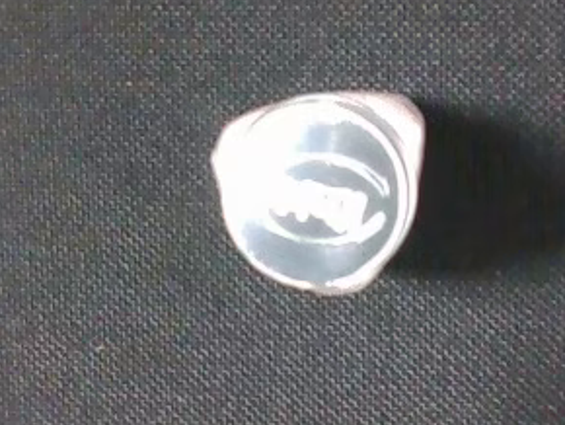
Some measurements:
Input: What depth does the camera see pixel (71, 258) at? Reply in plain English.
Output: Looking through the camera, pixel (71, 258) is about 0.287m away.
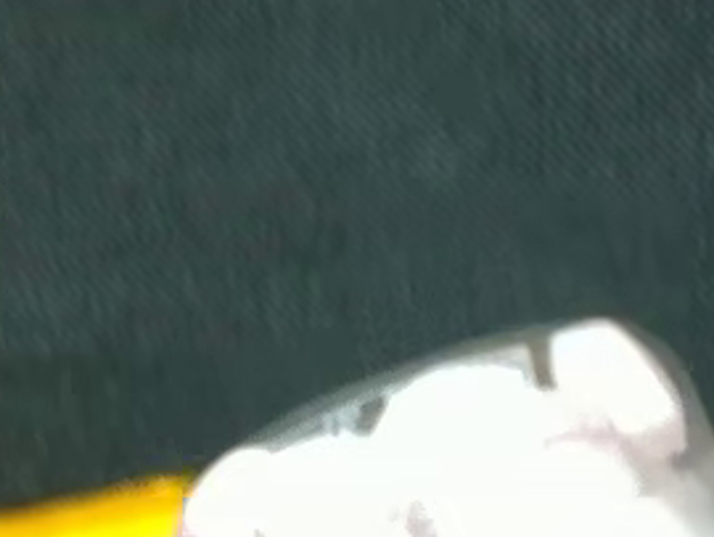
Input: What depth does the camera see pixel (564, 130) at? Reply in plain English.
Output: Looking through the camera, pixel (564, 130) is about 0.310m away.
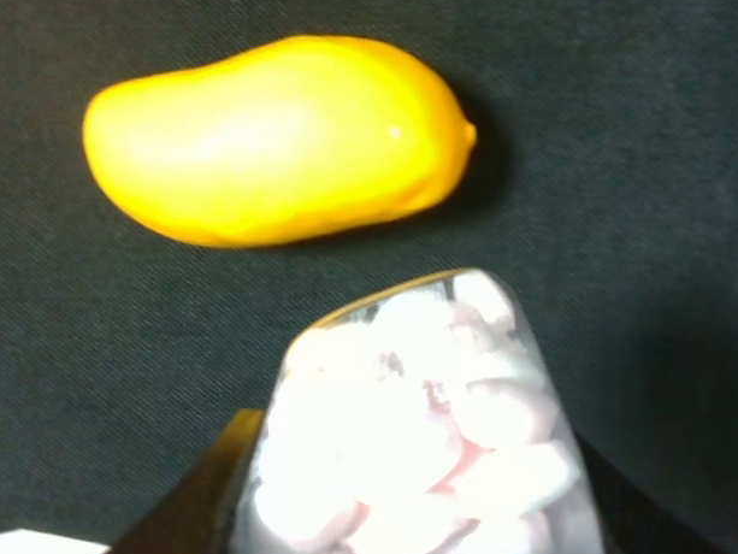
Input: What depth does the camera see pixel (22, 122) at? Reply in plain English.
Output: Looking through the camera, pixel (22, 122) is about 0.274m away.
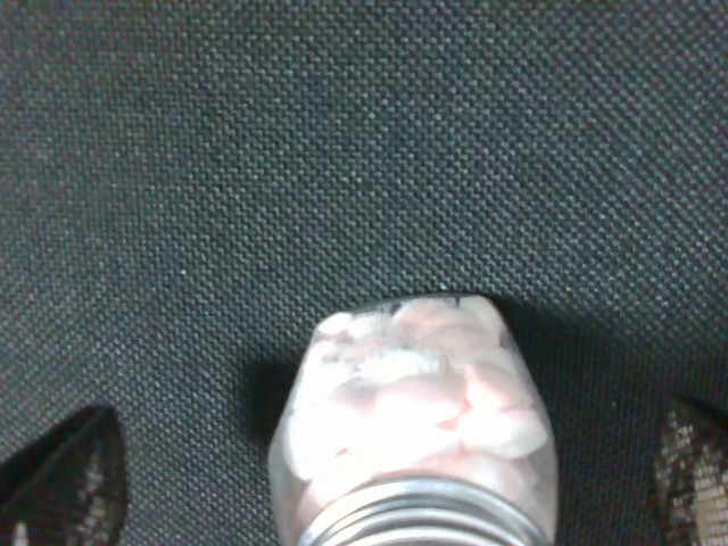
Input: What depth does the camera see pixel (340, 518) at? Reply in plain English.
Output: Looking through the camera, pixel (340, 518) is about 0.077m away.
